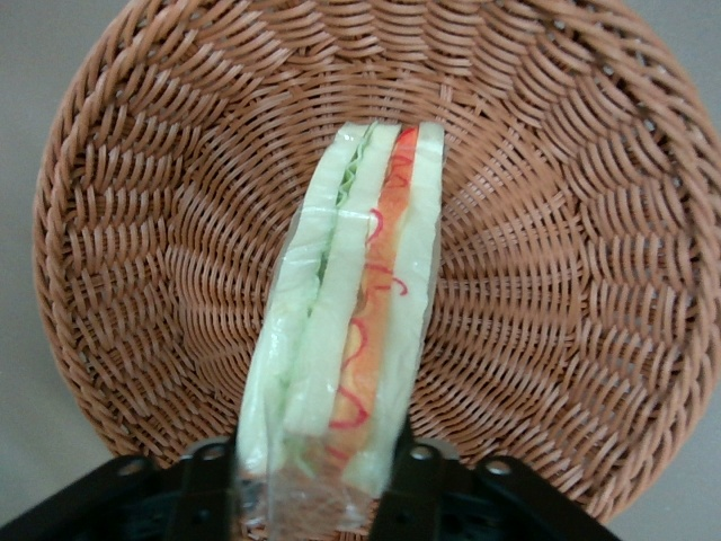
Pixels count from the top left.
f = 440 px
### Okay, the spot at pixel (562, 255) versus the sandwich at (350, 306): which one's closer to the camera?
the sandwich at (350, 306)

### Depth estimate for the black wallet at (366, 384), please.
not in this picture

